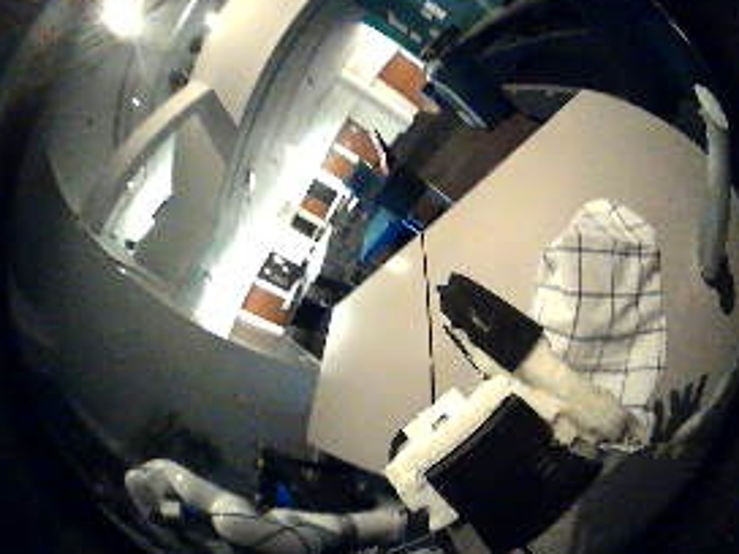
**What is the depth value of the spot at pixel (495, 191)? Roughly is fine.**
Estimated at 0.5 m.

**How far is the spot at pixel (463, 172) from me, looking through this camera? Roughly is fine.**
2.2 m, roughly.

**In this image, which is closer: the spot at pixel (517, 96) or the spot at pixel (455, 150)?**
The spot at pixel (517, 96).

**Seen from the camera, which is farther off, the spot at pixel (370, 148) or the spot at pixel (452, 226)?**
It would be the spot at pixel (370, 148).

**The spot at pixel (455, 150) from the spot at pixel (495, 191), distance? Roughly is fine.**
roughly 2.9 m

